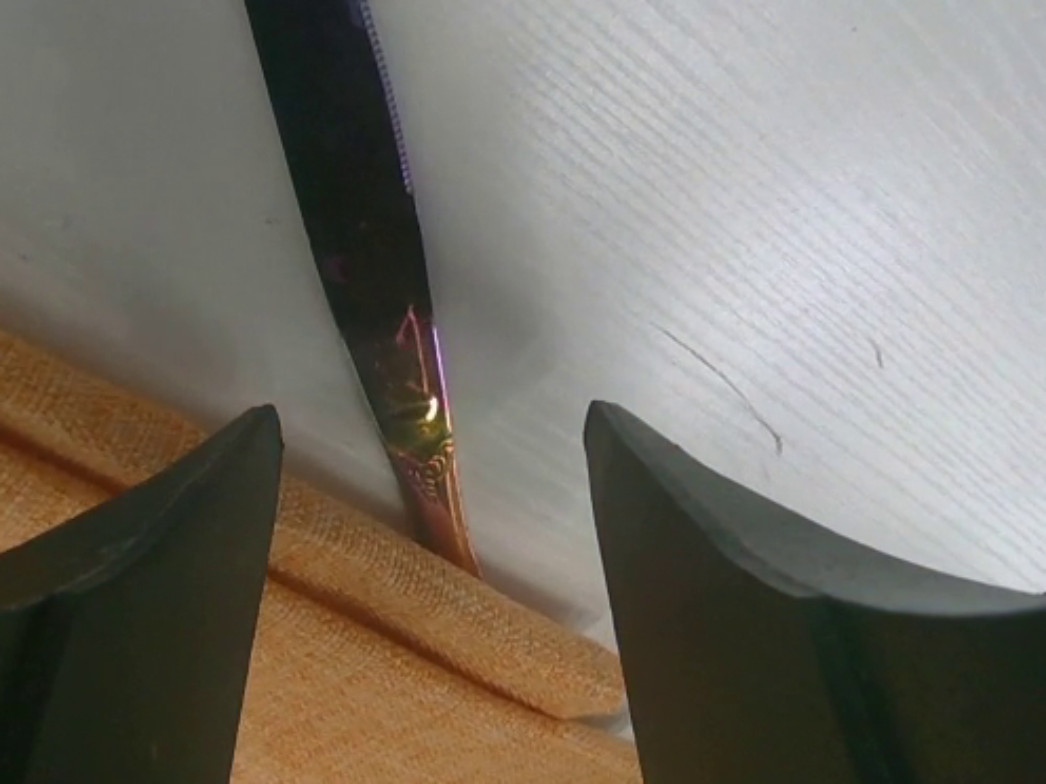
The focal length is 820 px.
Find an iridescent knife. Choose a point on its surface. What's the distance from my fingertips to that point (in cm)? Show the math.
Where the fingertips would meet: pixel (437, 440), depth ≈ 14.9 cm
Iridescent knife: pixel (321, 62), depth ≈ 13.2 cm
Forward = object depth - fingertip depth = 13.2 - 14.9 = -1.7 cm
Right of the fingertips ≈ -1.9 cm
Down from the fingertips ≈ -6.3 cm
Distance = sqrt(forward^2 + right^2 + down^2) = sqrt((-1.7)^2 + (-1.9)^2 + (-6.3)^2) = 6.8 cm
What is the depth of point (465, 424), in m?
0.178
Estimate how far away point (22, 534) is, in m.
0.156
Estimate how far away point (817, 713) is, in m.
0.062
